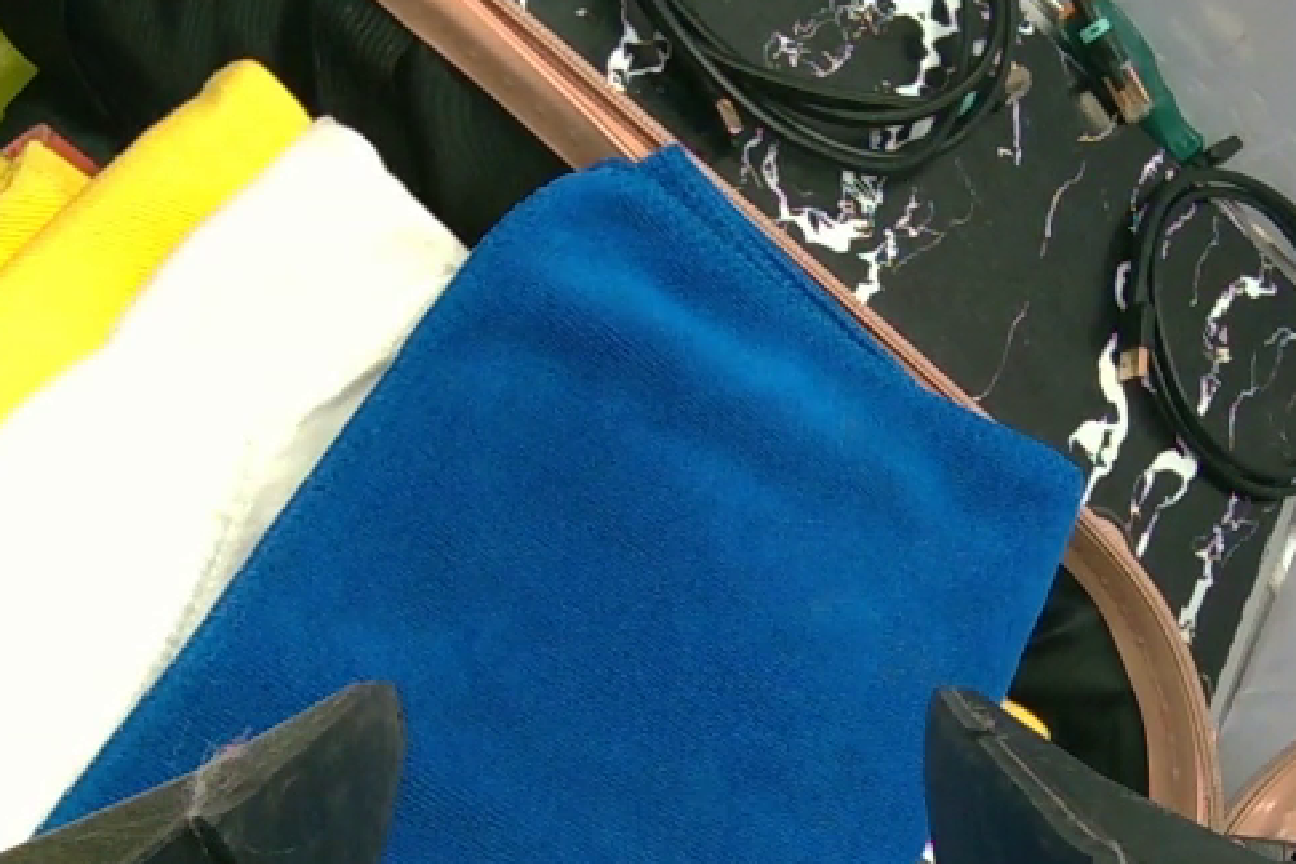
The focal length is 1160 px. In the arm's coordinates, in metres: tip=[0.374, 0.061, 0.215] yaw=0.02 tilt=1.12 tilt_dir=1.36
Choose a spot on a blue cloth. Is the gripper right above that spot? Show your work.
Blue cloth: at (649, 590)
Where the gripper would land: (484, 743)
Gap right in the picture ≈ 0.032 m
Gap up in the picture ≈ 0.031 m
Picture right, in the arm's axes = (cos(yaw), sin(yaw)) = (cos(0.02), sin(0.02)) = (1.000, 0.020)
Picture up, in the arm's axes = (-sin(yaw), cos(yaw)) = (-0.020, 1.000)
Move = gap right * picture right + gap up * picture up = 0.032 * (1.000, 0.020) + 0.031 * (-0.020, 1.000) = (0.031, 0.032) m
Goal = tip + move = (0.374, 0.061) + (0.031, 0.032) = (0.405, 0.093) m
Distance to move = sqrt(0.031^2 + 0.032^2) = 0.045 m
Lined up (within 0.02 m)? 0.045 >= 0.02, so no
